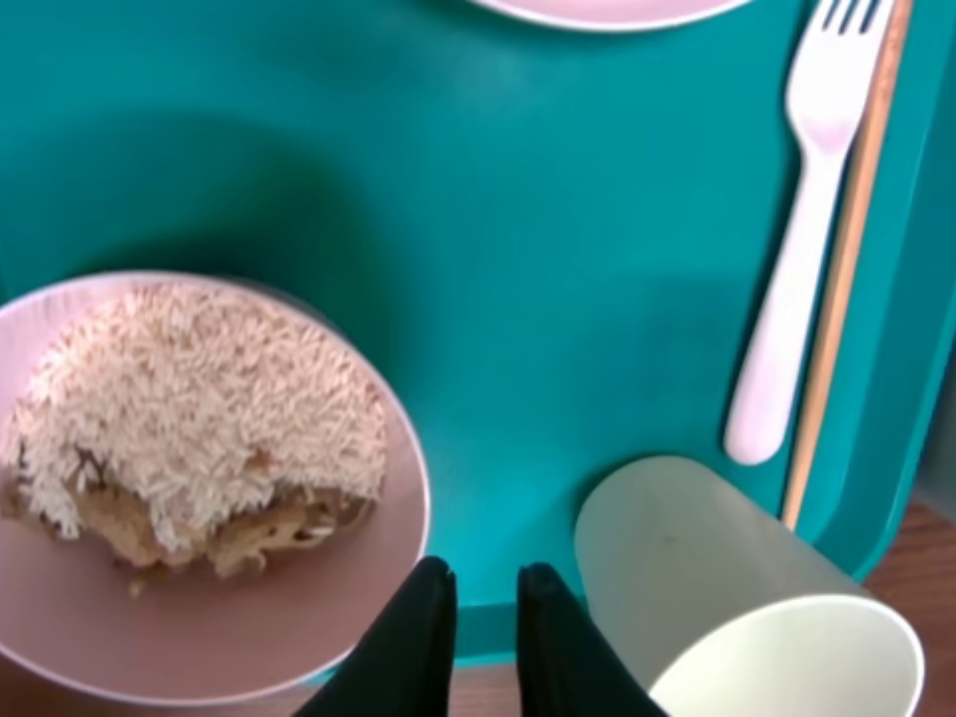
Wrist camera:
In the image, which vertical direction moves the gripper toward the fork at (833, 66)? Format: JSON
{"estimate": "up"}
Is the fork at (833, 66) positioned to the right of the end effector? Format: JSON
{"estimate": true}
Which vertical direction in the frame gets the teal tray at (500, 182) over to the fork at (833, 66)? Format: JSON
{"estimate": "up"}
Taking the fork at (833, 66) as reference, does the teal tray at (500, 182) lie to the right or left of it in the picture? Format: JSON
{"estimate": "left"}
